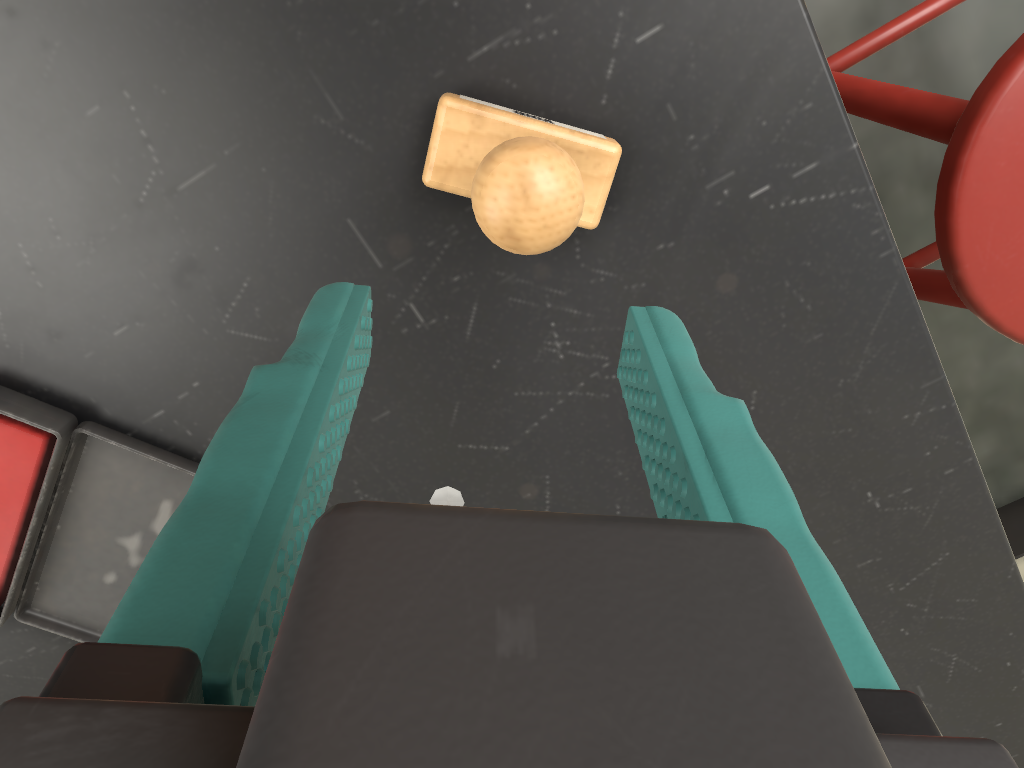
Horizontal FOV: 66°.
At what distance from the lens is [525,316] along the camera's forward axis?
0.978 feet

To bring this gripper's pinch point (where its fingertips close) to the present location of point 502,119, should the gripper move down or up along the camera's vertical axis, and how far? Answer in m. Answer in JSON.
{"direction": "up", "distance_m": 0.073}

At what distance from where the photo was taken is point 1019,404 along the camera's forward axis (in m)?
1.172

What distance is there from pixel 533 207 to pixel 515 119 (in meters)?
0.063

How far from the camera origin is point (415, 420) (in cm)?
31.6

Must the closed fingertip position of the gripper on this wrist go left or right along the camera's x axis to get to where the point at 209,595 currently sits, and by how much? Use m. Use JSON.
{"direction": "left", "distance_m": 0.029}

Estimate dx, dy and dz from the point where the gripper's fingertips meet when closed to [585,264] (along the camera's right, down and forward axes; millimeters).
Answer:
(30, -33, 121)

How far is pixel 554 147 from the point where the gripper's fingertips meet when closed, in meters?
0.066

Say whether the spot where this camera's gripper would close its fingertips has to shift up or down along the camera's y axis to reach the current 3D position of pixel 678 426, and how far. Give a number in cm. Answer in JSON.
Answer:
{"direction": "down", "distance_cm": 1.8}

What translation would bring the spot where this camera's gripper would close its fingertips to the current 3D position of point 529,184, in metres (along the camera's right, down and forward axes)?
(0.008, -0.040, 0.034)

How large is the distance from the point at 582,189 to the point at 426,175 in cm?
6.9

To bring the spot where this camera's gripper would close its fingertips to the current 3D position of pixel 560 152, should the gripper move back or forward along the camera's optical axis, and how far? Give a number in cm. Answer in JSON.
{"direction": "forward", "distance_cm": 3.9}

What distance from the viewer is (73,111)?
0.858 feet

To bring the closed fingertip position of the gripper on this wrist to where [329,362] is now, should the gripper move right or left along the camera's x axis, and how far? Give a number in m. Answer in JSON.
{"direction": "left", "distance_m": 0.028}

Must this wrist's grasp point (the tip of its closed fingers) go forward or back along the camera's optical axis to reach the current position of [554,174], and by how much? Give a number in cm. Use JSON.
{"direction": "forward", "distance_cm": 3.5}

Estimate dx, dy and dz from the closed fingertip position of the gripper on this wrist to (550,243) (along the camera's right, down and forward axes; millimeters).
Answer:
(13, -27, 44)

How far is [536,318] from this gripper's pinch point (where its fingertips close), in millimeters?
131

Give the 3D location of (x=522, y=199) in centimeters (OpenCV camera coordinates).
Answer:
(0.3, -4.8, 20.2)

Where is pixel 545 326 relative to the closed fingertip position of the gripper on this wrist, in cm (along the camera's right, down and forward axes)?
(1.6, -1.1, 13.2)

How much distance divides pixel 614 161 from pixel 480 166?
0.209 feet
